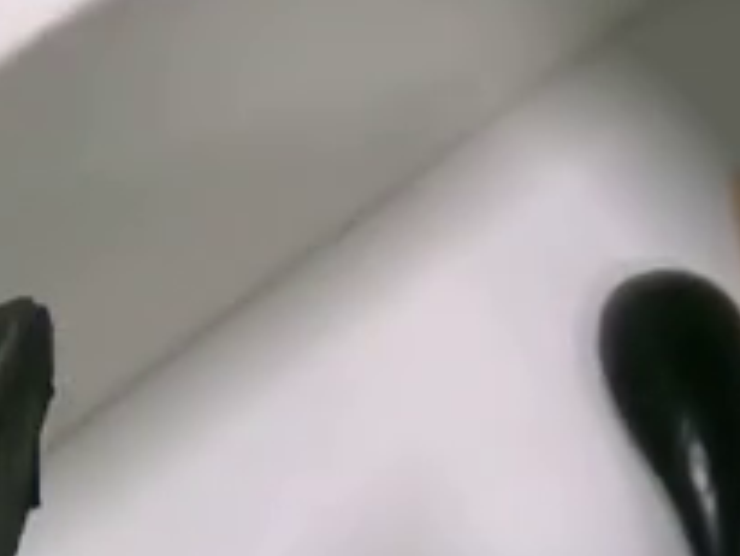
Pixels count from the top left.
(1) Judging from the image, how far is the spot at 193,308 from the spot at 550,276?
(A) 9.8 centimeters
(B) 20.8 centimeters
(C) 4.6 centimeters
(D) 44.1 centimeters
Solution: A
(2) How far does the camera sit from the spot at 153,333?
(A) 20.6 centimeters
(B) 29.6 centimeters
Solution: B
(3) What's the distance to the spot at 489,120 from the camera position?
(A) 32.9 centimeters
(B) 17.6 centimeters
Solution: A
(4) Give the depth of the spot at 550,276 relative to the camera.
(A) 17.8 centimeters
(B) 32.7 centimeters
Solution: B
